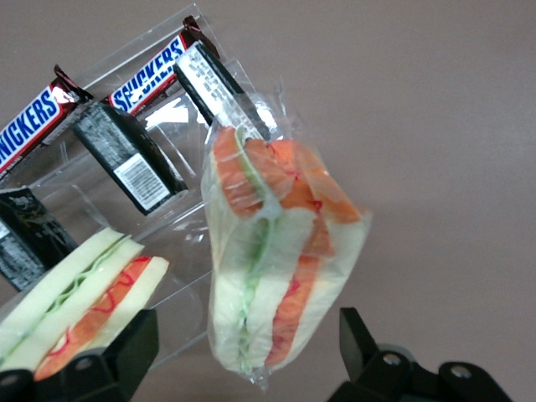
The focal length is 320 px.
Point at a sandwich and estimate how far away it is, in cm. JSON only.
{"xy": [289, 232], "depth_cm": 10.8}
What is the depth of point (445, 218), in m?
0.365
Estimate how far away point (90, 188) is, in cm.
33.9
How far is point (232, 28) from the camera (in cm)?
33.5
